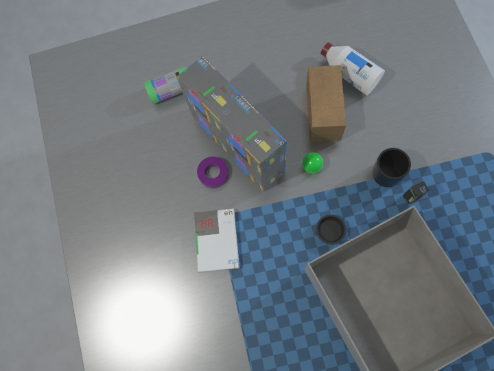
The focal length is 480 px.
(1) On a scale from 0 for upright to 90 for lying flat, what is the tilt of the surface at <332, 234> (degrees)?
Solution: 90°
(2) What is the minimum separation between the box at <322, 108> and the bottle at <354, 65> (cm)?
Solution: 0.6 centimeters
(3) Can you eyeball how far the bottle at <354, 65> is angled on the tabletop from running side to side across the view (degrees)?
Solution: 40°
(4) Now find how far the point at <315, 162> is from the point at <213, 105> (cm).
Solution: 24.4 centimeters
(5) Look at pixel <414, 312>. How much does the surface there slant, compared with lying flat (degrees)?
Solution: 0°
